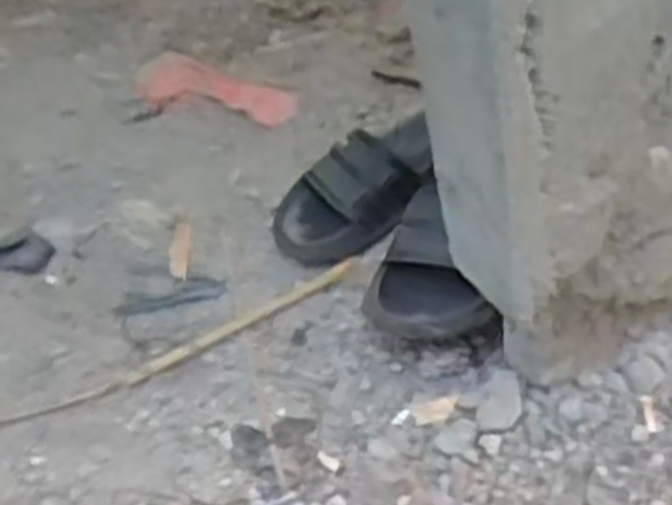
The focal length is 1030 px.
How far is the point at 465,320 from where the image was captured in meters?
0.847

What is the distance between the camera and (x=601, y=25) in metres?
0.587

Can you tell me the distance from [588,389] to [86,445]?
1.415 feet

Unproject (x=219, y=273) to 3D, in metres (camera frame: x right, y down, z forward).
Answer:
(-0.116, 0.021, 1.031)

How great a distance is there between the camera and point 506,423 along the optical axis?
2.654ft

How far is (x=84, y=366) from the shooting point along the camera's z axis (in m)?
0.969

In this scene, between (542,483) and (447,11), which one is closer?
(447,11)

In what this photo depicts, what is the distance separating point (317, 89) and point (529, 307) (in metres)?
0.580

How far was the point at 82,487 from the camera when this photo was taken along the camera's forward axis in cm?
87.5

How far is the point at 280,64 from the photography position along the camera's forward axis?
1.282m

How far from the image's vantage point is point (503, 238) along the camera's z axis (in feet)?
2.223

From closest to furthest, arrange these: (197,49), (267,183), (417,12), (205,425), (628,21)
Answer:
(628,21)
(417,12)
(205,425)
(267,183)
(197,49)

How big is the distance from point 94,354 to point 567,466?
0.453m

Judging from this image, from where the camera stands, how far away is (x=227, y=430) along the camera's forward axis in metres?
0.888

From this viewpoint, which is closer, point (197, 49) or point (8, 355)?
point (8, 355)

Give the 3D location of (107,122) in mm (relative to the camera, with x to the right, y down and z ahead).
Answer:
(-271, -155, 1233)

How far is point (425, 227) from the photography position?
87.6 cm

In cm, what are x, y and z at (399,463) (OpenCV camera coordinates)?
(5.0, 16.7, 81.2)

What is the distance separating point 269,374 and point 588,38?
45.9 cm

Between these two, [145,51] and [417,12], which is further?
[145,51]

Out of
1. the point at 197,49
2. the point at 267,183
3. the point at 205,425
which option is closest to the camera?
the point at 205,425

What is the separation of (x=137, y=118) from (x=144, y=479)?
0.506m

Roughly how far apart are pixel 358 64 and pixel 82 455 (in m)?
0.584
